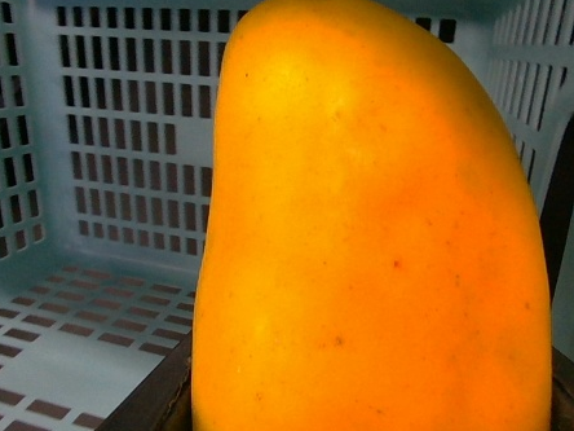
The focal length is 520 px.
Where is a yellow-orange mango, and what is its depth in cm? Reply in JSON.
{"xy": [371, 359], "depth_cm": 6.7}
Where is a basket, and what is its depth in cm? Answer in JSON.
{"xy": [61, 34], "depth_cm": 33.0}
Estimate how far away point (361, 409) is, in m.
0.066
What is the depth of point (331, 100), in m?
0.069
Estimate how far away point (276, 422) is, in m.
0.067
